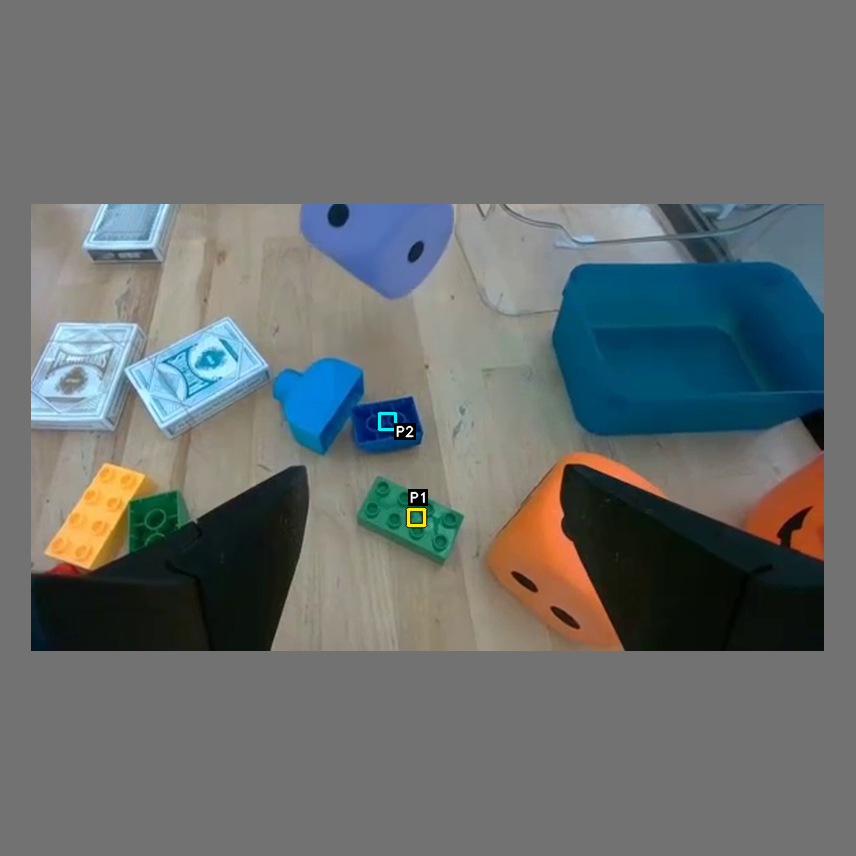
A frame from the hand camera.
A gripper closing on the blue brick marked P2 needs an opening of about 4.9cm.
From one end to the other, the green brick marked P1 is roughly 6.3cm.
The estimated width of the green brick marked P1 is 3.4cm.
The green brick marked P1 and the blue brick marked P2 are 7.2cm apart.
